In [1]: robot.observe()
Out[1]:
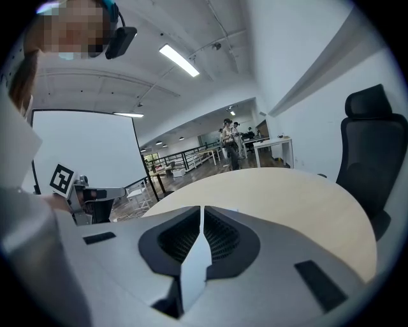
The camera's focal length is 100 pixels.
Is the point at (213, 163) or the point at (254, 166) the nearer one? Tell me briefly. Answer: The nearer one is the point at (254, 166).
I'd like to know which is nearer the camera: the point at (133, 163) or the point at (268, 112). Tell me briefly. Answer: The point at (133, 163), I think.
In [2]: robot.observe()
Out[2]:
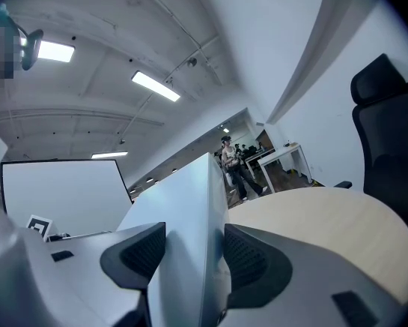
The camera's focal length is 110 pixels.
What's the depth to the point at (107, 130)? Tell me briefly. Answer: The camera is 9.4 ft from the point at (107, 130).
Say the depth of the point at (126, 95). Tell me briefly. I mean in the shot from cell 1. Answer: Approximately 8.5 ft.
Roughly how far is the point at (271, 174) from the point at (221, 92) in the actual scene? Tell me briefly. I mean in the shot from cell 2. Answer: Looks like 9.6 ft.
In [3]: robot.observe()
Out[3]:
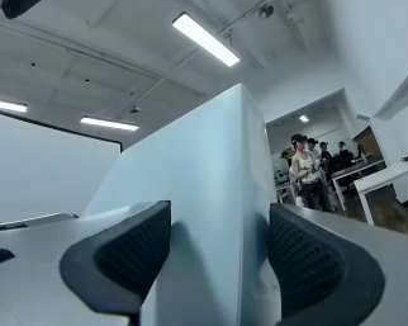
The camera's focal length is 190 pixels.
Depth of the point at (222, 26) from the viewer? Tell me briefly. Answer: It's about 6.9 ft away.
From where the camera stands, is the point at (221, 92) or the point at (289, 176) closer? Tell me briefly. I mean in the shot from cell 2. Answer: Pretty sure it's the point at (289, 176).
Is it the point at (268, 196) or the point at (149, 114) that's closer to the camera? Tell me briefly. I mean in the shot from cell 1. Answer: The point at (268, 196) sits closer.
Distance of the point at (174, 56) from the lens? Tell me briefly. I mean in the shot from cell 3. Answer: Looks like 9.6 ft.
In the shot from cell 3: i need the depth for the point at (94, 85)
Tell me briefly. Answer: 11.2 ft.
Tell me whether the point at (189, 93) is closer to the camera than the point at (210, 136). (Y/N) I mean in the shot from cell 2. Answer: Y
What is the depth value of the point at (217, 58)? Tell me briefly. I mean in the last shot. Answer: Roughly 10.3 ft.
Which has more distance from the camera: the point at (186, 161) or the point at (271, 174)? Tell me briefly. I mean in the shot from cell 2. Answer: My answer is the point at (186, 161).
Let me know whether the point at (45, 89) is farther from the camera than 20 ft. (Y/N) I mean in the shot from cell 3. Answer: N
